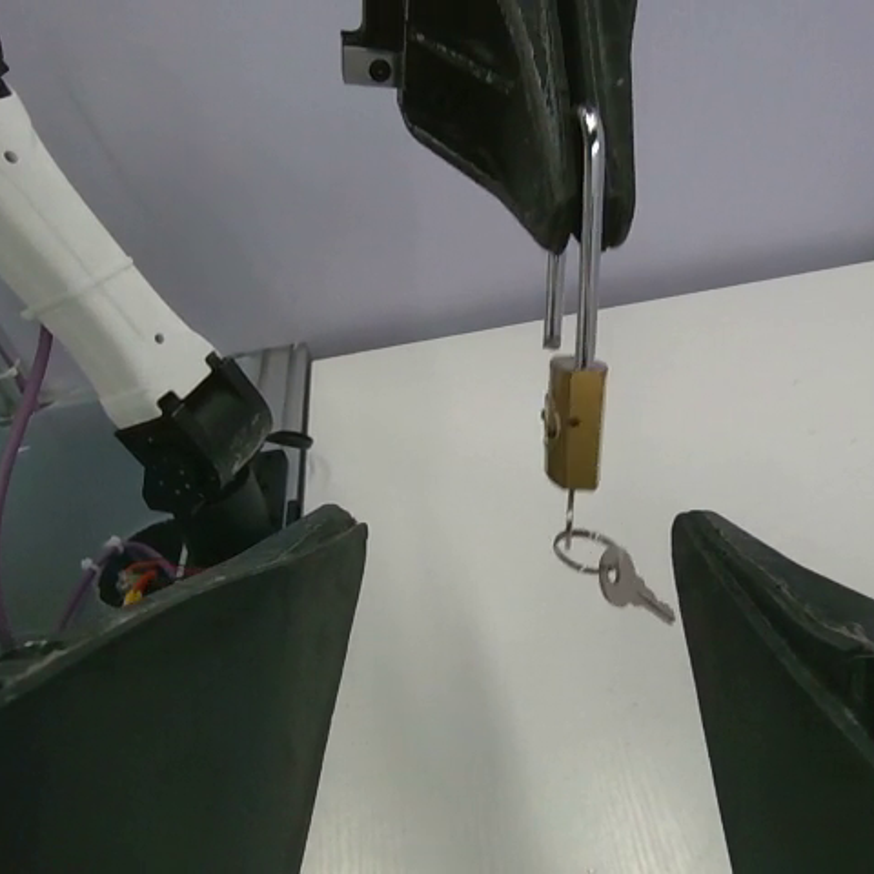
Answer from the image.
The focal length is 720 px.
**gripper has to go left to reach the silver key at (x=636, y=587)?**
no

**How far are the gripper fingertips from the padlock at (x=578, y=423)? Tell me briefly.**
Something like 0.9 in.

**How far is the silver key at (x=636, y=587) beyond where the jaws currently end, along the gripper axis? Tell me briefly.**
6.1 in forward.

